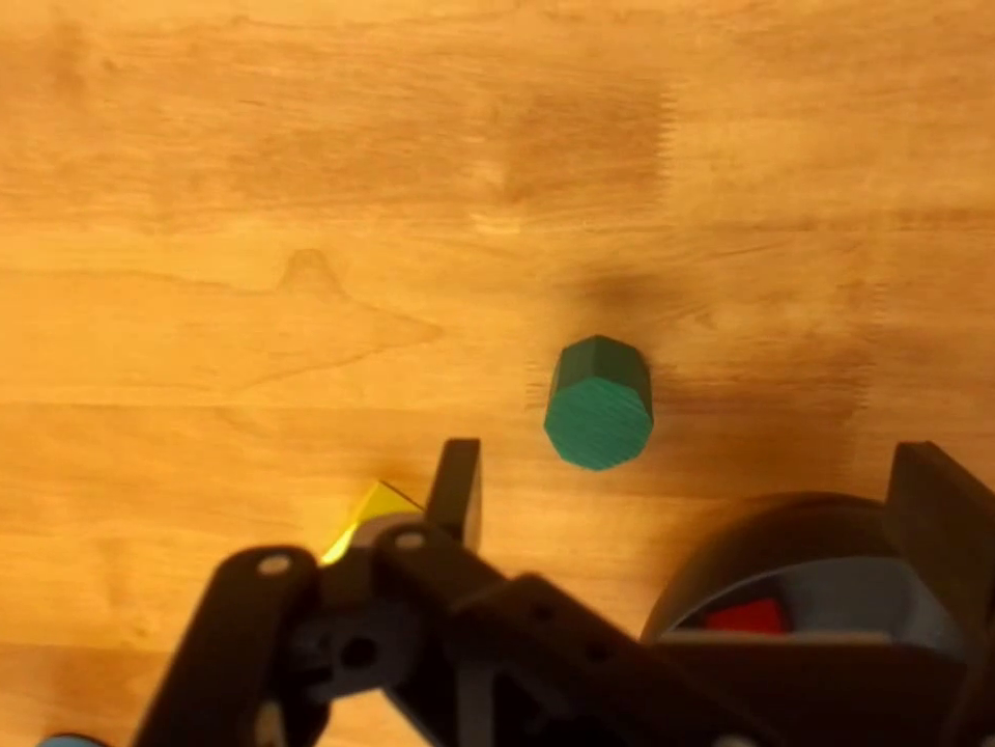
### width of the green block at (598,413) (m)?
Just about 0.037m.

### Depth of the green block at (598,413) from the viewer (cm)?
27.1cm or so.

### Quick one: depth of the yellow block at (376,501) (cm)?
Approximately 33.5cm.

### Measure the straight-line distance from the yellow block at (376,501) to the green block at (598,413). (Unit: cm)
Close to 12.0cm.

